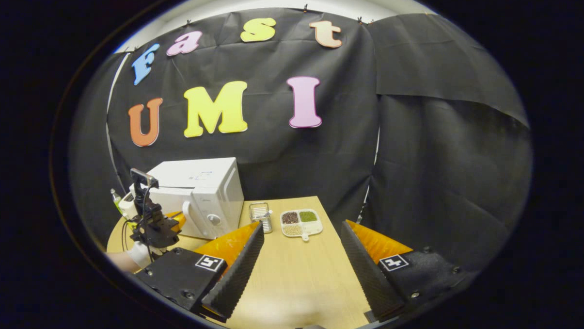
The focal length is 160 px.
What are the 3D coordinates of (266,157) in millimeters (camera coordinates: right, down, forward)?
(-132, -39, 806)

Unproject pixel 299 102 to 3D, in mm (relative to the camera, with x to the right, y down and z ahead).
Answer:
(35, -356, 726)

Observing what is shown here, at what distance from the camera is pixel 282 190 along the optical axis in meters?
0.883

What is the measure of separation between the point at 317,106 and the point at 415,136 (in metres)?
0.525

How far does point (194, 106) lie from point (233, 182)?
1.684 ft

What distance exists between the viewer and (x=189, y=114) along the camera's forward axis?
659 millimetres

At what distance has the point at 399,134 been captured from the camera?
0.656 metres

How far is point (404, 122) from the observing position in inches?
23.76

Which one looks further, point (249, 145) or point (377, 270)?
point (249, 145)

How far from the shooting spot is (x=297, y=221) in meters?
0.589

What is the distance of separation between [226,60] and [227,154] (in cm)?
59.2

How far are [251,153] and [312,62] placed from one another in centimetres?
65.3

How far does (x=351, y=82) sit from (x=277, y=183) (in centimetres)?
78.3

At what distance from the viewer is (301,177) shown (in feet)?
2.863

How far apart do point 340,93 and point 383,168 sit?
1.828ft

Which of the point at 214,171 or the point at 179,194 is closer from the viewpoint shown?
the point at 179,194

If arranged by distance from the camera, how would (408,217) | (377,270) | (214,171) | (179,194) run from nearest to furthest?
(377,270), (179,194), (214,171), (408,217)

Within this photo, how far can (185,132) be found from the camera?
0.681 m

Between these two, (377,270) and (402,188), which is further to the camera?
(402,188)

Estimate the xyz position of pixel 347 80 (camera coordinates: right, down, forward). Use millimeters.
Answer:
(308, -537, 713)

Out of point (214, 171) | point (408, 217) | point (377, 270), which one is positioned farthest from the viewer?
point (408, 217)

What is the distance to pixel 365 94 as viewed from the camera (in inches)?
29.28

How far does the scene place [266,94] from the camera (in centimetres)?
70.4
